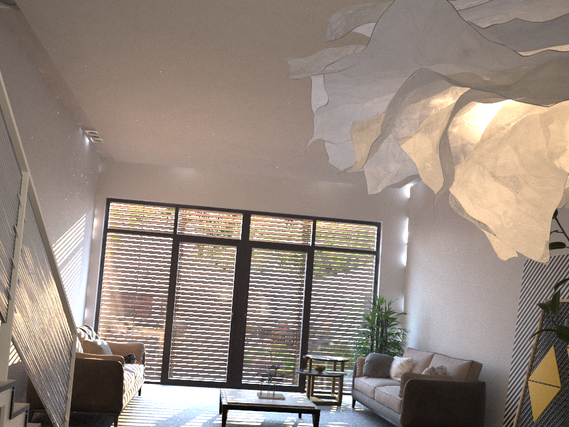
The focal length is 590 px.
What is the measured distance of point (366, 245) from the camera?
32.7 feet

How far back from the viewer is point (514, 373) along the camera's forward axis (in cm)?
588

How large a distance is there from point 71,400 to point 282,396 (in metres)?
2.31

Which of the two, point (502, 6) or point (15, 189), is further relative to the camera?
point (15, 189)

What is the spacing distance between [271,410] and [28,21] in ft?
14.0

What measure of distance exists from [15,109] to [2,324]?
3.27 meters

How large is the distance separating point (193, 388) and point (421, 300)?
3789 mm

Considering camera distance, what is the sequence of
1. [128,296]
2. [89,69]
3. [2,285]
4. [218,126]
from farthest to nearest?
[128,296] > [218,126] > [89,69] > [2,285]

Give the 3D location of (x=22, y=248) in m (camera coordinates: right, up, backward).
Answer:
(-1.27, -0.17, -2.81)

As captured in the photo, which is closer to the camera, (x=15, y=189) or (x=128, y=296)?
(x=15, y=189)

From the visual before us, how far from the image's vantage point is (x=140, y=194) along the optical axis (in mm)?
9428

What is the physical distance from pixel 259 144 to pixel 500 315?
3.60 metres

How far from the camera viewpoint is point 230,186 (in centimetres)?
964

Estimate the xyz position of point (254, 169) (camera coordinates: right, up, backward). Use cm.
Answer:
(-46, 67, -904)

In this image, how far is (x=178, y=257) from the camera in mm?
9451

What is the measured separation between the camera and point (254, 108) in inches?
249

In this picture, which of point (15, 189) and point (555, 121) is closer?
point (555, 121)

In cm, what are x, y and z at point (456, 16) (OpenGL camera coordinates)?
(27, 31, -95)

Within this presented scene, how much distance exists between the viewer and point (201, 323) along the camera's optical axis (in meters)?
9.41

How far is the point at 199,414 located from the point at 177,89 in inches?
147

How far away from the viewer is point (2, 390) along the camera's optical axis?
2.78 meters

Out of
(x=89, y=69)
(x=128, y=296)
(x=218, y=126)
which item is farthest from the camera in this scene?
(x=128, y=296)

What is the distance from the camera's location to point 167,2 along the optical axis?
14.0ft
